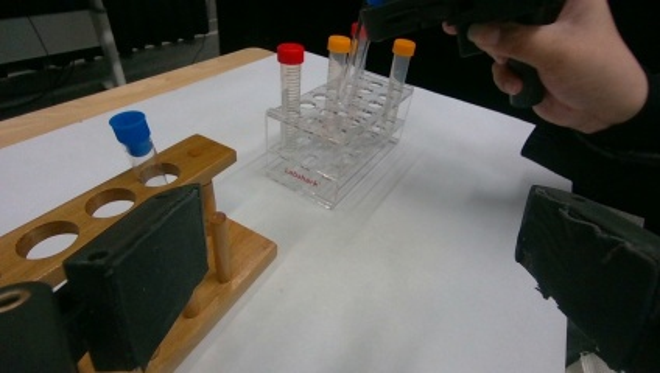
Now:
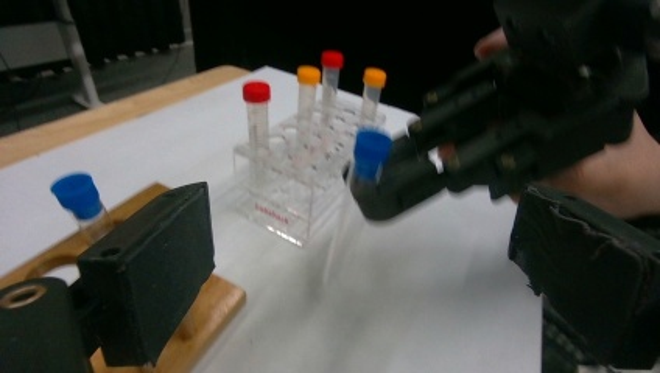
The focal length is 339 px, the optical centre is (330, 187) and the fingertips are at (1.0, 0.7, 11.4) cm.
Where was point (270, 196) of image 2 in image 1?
[300, 160]
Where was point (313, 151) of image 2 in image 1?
[342, 117]
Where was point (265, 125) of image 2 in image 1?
[297, 90]
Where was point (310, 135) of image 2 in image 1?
[339, 103]
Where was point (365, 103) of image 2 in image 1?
[392, 75]
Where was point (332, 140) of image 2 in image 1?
[360, 108]
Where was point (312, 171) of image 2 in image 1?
[341, 136]
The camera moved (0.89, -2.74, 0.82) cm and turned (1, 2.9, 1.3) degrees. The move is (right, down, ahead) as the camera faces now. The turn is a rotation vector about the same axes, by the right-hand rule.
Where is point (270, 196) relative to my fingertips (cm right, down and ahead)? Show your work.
Match in image 1: (300, 160)
Lens distortion: small
With the camera's turn undone = (300, 160) rotated by (-1, -2.9, -1.3) degrees = (282, 167)
Disparity in y = 167 − 196 = -29 px
Pixels from centre = 167 − 187 = -20 px
Depth = (focal length × move down − pixels from centre × move ahead) / disparity = (339 × (-2.74) − (-20) × 0.82) / (-29) = (-928.86 − (-16.4)) / (-29) = -912.46 / (-29) = 31.5 cm
Right of the camera = (x − centre x) × depth / focal length = (270 − 330) × 31.5 / 339 = -5.6 cm
Down from the camera = (y − centre y) × depth / focal length = (196 − 187) × 31.5 / 339 = 0.8 cm
From the fingertips = (right, down, depth) − fingertips = (-5.6, 0.8, 31.5) − (1.0, 0.7, 11.4) = (-6.6, 0.1, 20.1) cm
Is that point where the fingertips would close? no
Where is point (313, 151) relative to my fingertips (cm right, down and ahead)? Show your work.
Match in image 1: (342, 117)
Lens distortion: small
With the camera's turn undone = (342, 117) rotated by (-1, -2.9, -1.3) degrees = (323, 123)
Disparity in y = 123 − 151 = -28 px
Pixels from centre = 123 − 187 = -64 px
Depth = (focal length × move down − pixels from centre × move ahead) / disparity = (339 × (-2.74) − (-64) × 0.82) / (-28) = (-928.86 − (-52.48)) / (-28) = -876.38 / (-28) = 31.3 cm
Right of the camera = (x − centre x) × depth / focal length = (313 − 330) × 31.3 / 339 = -1.6 cm
Down from the camera = (y − centre y) × depth / focal length = (151 − 187) × 31.3 / 339 = -3.3 cm
From the fingertips = (right, down, depth) − fingertips = (-1.6, -3.3, 31.3) − (1.0, 0.7, 11.4) = (-2.6, -4.0, 19.9) cm
Is that point where the fingertips would close? no
